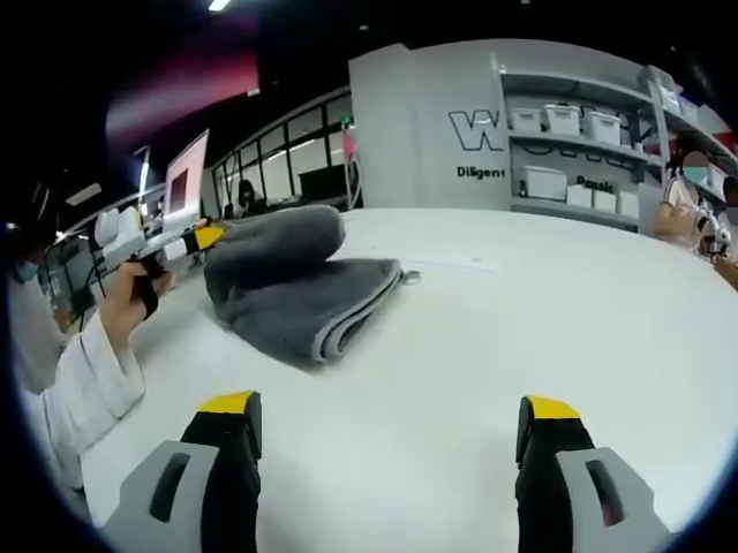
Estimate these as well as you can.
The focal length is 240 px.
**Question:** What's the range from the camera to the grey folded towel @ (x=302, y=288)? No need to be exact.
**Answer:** It's 27 centimetres away.

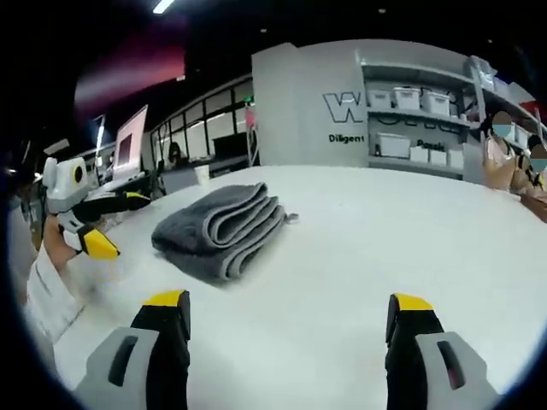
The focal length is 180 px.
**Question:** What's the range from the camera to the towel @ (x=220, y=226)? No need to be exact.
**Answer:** It's 22 centimetres away.

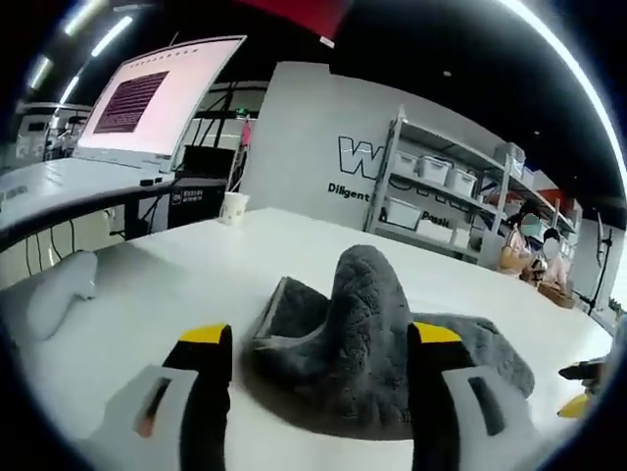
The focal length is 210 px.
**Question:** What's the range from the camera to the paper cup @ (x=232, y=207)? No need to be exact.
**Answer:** It's 52 centimetres away.

